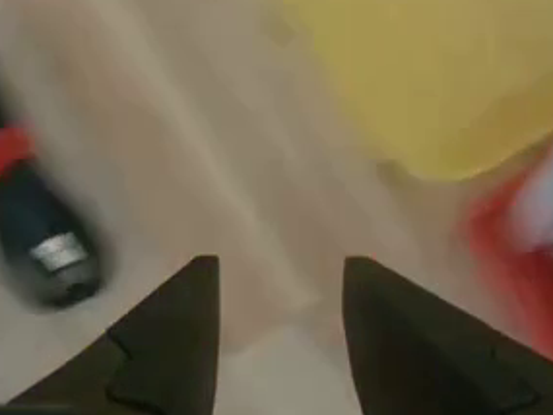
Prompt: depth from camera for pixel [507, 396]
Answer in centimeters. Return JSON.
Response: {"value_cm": 6.4}

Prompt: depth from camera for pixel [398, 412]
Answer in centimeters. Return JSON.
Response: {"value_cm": 8.5}

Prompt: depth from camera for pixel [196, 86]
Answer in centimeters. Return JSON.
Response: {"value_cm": 26.5}

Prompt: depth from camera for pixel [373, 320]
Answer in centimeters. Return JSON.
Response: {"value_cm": 9.3}

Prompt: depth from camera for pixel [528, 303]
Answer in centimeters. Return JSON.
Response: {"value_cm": 26.9}

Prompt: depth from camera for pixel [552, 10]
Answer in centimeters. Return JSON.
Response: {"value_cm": 27.7}

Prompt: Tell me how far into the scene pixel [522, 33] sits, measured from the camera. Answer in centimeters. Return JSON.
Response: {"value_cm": 27.6}

